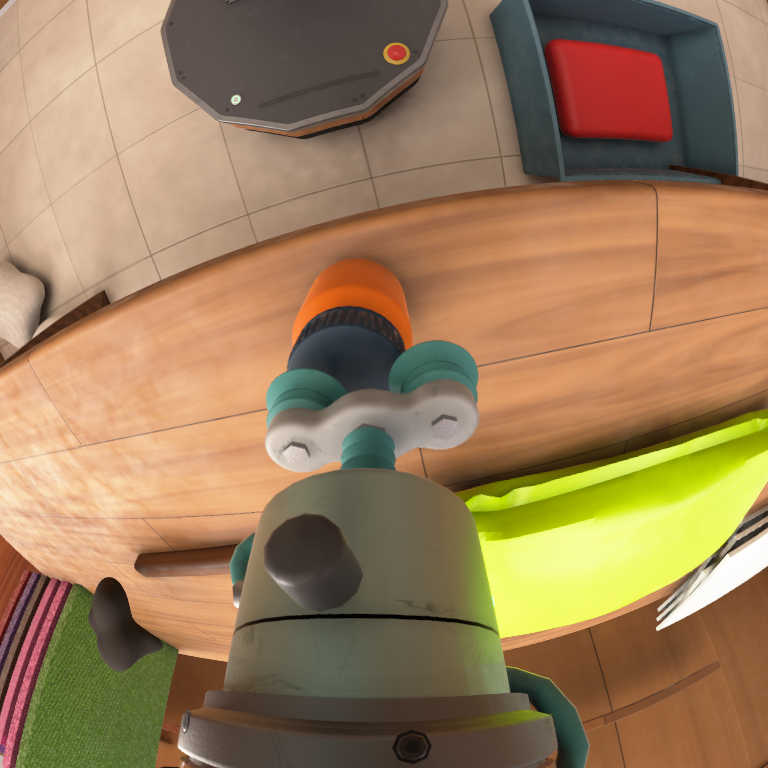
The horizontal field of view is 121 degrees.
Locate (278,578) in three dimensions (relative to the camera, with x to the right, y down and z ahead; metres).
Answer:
(-0.013, 0.024, 0.040)

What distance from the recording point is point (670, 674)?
671 millimetres

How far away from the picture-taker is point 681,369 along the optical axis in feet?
0.842

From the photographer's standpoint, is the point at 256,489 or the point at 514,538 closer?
the point at 514,538

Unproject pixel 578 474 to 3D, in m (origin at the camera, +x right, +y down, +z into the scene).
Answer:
(0.163, 0.076, 0.270)

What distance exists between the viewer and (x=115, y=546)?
409mm

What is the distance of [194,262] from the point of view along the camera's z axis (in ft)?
2.994

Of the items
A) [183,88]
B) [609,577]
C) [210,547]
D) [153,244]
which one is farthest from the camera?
[153,244]

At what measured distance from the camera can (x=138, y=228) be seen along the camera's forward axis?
2.746ft

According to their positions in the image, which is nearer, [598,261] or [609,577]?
[598,261]

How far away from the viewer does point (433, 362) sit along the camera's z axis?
0.387 ft

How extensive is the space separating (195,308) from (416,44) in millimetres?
633

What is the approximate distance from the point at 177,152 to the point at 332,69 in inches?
20.94

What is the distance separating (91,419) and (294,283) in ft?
0.836

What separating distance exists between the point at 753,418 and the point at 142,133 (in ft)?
4.568

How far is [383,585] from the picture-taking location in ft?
0.155

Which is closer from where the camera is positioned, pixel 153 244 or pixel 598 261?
pixel 598 261

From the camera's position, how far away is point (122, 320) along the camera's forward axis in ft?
0.730

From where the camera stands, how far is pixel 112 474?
12.44 inches

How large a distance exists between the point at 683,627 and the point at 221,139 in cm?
212.9

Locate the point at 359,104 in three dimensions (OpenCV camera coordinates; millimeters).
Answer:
(-44, -503, 521)

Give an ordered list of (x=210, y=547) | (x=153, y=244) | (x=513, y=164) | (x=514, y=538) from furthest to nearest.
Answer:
(x=153, y=244)
(x=513, y=164)
(x=210, y=547)
(x=514, y=538)

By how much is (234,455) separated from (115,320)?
152mm
